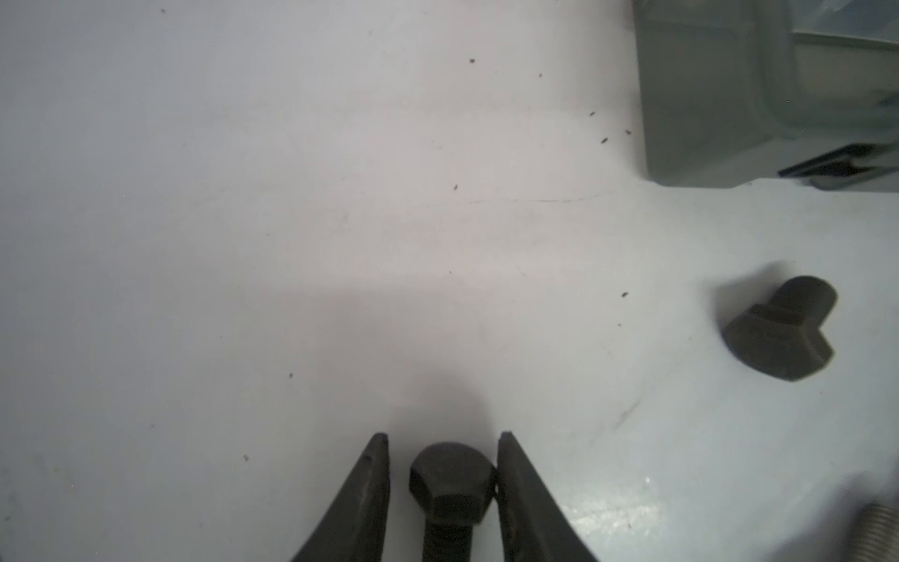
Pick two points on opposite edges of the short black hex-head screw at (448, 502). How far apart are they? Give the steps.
Physical size ≈ 2.0 cm
Opposite edges: (417, 502), (490, 502)
Size in pixels = 490 − 417 = 73 px
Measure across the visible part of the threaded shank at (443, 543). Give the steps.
Physical size ≈ 1.3 cm
Opposite edges: (423, 541), (471, 546)
Size in pixels = √((471 − 423)² + (546 − 541)²) = 48 px
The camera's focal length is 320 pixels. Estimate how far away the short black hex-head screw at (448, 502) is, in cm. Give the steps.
Depth = focal length × physical size / size in pixels = 320 × 2.0 / 73 = 8.8 cm
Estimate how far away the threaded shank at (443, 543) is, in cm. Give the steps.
Depth = focal length × physical size / size in pixels = 320 × 1.3 / 48 = 8.7 cm
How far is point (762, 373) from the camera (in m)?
0.111
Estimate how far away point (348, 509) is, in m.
0.066
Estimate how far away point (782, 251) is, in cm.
11.8
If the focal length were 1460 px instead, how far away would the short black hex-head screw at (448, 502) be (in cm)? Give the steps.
Depth = focal length × physical size / size in pixels = 1460 × 2.0 / 73 = 40.0 cm
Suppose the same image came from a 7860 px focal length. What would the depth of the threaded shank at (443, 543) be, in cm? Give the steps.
Depth = focal length × physical size / size in pixels = 7860 × 1.3 / 48 = 212.9 cm
